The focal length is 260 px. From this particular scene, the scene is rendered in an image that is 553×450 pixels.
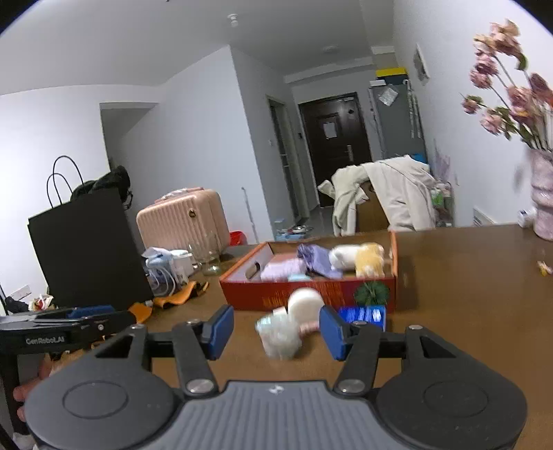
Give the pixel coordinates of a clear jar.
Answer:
(209, 258)

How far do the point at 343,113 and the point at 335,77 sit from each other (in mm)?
745

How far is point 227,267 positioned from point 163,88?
3562 millimetres

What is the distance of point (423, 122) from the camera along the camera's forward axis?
230.4 cm

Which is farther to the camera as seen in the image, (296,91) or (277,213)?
(296,91)

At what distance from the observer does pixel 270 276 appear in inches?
22.13

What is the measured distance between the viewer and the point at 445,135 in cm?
161.1

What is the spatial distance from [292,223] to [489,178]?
3.082 meters

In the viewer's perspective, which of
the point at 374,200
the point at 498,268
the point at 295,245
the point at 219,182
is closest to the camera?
the point at 498,268

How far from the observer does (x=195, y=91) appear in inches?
110.39

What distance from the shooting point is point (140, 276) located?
1.989ft

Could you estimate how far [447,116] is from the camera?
4.643 ft

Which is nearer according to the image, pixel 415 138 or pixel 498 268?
pixel 498 268

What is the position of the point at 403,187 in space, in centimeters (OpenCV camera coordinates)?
(60.5, -30.3, 111.4)

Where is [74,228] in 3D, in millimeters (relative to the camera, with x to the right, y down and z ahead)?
(-462, -48, 449)

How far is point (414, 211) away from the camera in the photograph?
1084 mm

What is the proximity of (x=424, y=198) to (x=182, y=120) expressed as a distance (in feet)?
10.477

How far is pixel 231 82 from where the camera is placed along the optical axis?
2619 mm
